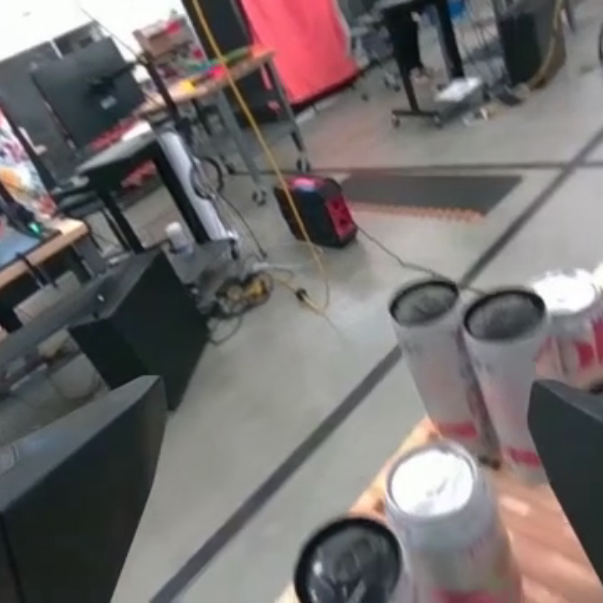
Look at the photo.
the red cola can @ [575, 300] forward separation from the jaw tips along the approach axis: 27.2 cm
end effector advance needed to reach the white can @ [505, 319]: 23.5 cm
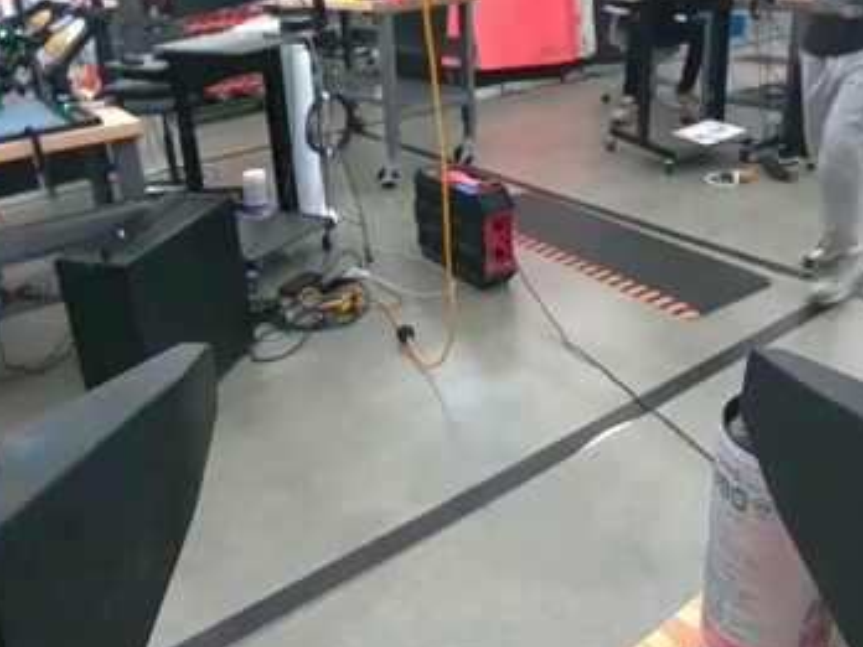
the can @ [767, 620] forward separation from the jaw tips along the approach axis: 17.7 cm
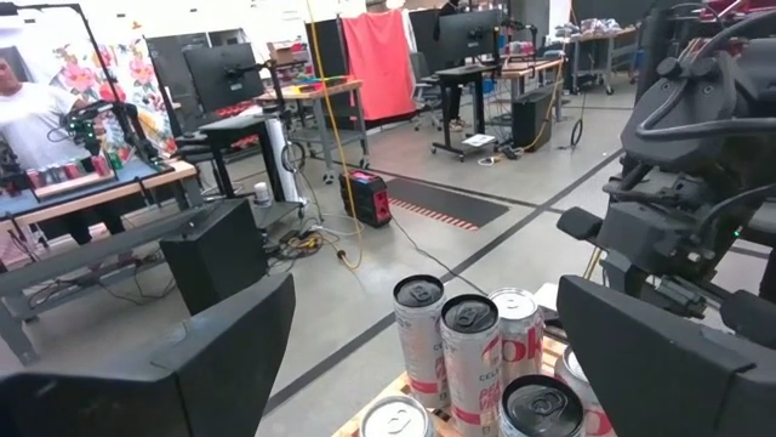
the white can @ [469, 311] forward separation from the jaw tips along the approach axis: 22.4 cm
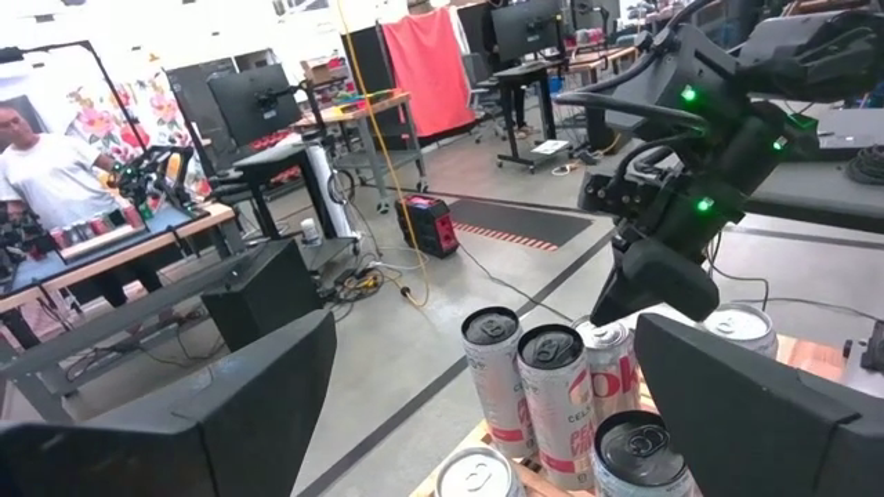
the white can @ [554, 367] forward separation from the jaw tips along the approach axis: 19.9 cm
